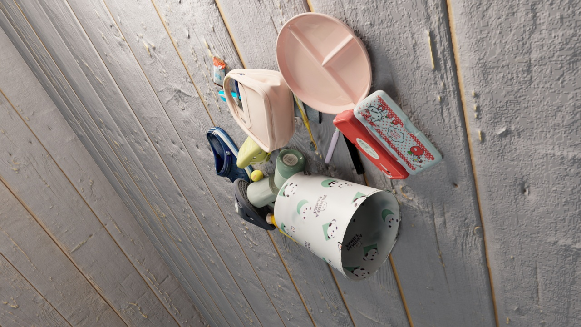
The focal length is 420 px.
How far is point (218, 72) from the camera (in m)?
1.145
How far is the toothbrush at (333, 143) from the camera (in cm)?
101.9
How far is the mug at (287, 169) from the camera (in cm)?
117.5
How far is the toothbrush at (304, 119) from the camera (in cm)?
101.3
